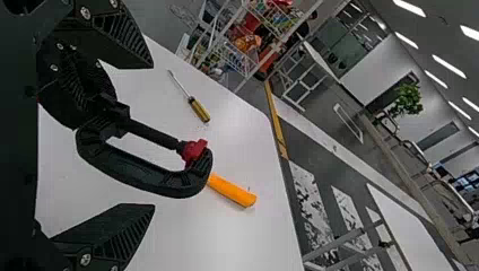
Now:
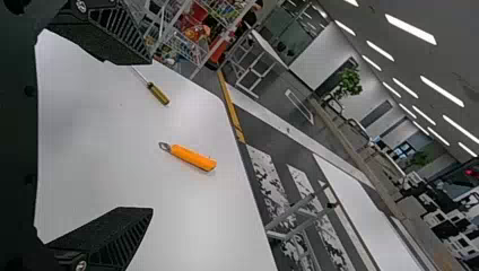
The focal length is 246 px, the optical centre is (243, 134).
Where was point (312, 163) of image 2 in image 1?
[360, 186]
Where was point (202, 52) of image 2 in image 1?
[251, 63]
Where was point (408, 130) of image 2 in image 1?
[477, 158]
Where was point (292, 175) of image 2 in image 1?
[336, 198]
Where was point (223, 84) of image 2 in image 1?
[269, 94]
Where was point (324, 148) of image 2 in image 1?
[374, 170]
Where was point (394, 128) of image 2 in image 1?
[460, 154]
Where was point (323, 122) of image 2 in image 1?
[374, 141]
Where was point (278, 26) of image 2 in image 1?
[331, 37]
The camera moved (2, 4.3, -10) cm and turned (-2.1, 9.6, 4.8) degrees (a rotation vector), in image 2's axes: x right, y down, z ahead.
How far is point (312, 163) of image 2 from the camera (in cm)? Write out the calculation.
Same point in image 1: (360, 186)
Lens distortion: small
Without the rotation = (360, 186) rotated by (2.1, -9.6, -4.8) degrees = (315, 166)
Shift in x = 315 - 312 = 3 px, too small to triangulate
Estimated depth: about 384.8 cm
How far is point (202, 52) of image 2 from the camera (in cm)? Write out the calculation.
Same point in image 1: (251, 63)
Lens distortion: small
Without the rotation = (251, 63) rotated by (2.1, -9.6, -4.8) degrees = (203, 54)
Shift in y = 54 - 52 = 2 px, too small to triangulate
Estimated depth: about 143.0 cm
